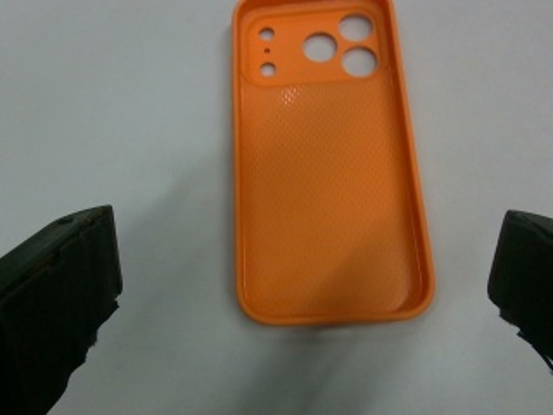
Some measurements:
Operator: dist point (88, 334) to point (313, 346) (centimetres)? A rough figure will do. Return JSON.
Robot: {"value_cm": 9}
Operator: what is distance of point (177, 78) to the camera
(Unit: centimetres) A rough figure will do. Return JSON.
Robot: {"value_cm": 18}
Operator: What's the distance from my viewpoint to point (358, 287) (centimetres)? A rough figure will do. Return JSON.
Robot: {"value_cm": 15}
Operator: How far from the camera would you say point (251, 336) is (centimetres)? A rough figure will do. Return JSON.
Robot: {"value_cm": 15}
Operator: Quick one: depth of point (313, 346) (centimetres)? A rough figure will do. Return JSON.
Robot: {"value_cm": 14}
